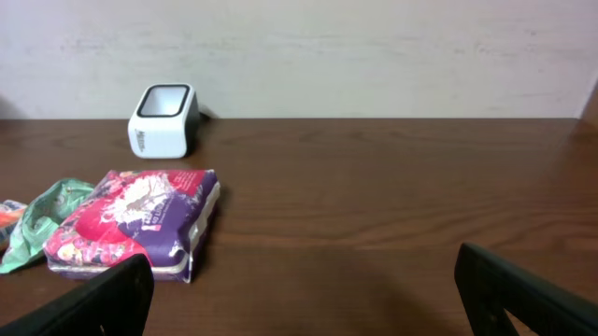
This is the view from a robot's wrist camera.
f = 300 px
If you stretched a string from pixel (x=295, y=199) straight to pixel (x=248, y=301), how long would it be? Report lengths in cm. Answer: approx. 15.1 centimetres
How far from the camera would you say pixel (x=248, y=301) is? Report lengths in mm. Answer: approx. 268 millimetres
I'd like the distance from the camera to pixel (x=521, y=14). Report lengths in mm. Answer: approx. 502 millimetres
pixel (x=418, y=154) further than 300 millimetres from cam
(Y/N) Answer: Y
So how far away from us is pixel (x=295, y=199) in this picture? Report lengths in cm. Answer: approx. 39.0 centimetres
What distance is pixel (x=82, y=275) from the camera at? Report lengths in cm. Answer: approx. 26.9 centimetres
